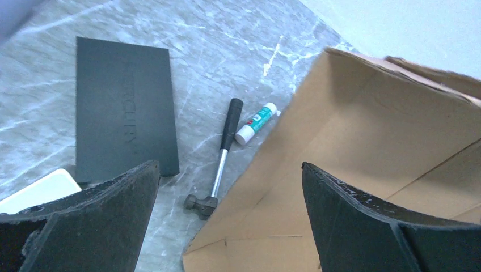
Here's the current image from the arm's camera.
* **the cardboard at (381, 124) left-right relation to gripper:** Right.
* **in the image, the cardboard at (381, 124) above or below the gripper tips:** Above.
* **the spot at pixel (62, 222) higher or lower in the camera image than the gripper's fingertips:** Lower.
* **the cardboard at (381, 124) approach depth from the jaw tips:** 0.04 m.
